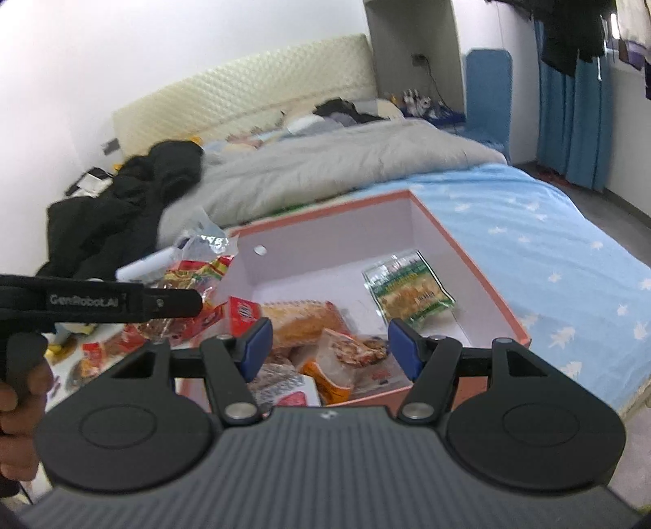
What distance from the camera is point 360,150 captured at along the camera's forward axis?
823 millimetres

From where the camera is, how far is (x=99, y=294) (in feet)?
0.347

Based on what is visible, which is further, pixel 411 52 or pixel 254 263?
pixel 411 52

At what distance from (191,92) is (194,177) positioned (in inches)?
49.00

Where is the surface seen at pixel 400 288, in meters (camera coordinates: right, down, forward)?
(0.101, 0.052, 0.426)

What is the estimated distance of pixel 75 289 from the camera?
9.4 cm

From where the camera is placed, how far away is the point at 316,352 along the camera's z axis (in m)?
0.330

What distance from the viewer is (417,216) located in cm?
45.1

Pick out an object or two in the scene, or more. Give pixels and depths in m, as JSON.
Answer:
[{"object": "bed", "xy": [549, 228], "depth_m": 0.485}]

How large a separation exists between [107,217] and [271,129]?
134.3 centimetres

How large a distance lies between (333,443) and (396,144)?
0.864m

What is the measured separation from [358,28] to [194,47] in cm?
108.1

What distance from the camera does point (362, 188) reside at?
2.483 ft

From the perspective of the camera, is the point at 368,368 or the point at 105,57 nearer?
the point at 368,368

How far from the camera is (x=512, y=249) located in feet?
1.506

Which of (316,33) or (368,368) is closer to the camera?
(368,368)

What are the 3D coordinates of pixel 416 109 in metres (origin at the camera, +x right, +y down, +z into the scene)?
(0.559, -0.931, 1.761)

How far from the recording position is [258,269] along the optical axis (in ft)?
1.691
